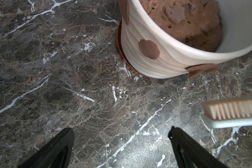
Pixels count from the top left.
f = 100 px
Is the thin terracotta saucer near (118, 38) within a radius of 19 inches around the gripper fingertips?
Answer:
Yes.
